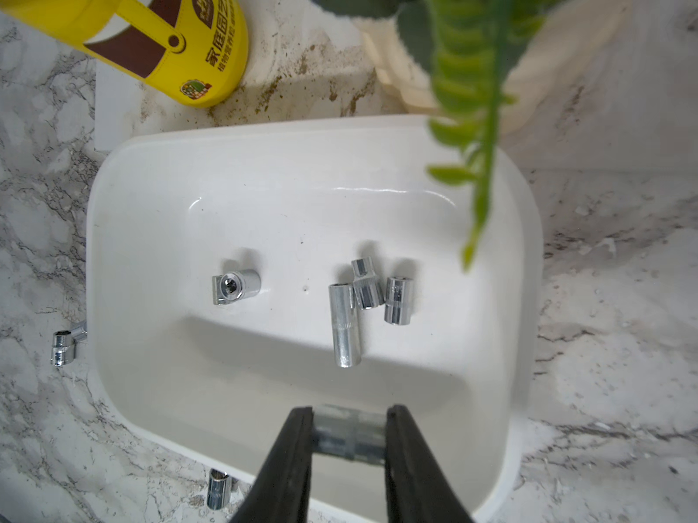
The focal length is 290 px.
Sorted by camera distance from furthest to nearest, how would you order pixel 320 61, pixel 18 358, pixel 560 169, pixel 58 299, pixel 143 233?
pixel 18 358 > pixel 58 299 > pixel 143 233 > pixel 320 61 > pixel 560 169

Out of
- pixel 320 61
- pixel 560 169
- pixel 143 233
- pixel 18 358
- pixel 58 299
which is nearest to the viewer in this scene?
pixel 560 169

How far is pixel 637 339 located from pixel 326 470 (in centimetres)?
16.7

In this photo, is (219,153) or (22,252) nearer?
(219,153)

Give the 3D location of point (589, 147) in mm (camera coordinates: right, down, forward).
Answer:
(111, -49, 140)

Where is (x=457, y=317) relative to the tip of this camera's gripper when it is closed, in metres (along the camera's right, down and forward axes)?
(0.065, -0.020, 0.076)

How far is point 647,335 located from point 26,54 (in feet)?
1.824

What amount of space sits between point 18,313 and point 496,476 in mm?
480

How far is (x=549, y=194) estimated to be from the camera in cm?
15.8

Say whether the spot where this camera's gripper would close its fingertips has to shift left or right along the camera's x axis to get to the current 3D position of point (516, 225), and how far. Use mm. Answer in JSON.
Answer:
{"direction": "right", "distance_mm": 62}

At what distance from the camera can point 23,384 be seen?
0.326 m

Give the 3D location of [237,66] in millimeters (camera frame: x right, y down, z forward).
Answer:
(-70, -115, 181)

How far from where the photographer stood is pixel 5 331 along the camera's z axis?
1.091 ft

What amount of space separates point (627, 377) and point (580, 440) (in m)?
0.039

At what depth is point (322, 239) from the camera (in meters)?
0.194

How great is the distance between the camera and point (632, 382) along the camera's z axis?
0.152m

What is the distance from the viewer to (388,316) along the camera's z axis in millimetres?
173

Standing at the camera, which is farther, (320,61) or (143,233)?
(143,233)

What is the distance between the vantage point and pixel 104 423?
11.17 inches

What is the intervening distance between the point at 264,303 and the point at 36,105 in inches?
12.90

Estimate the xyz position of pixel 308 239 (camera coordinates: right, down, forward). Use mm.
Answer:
(-28, -14, 198)

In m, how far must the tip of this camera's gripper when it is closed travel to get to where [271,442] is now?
0.096

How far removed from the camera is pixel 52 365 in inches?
12.07

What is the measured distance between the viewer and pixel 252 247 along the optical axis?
21.3 cm

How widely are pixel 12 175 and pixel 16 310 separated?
0.141 metres

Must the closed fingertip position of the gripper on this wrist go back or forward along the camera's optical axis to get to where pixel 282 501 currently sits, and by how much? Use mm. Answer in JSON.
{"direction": "back", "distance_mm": 31}

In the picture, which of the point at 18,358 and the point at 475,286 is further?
the point at 18,358
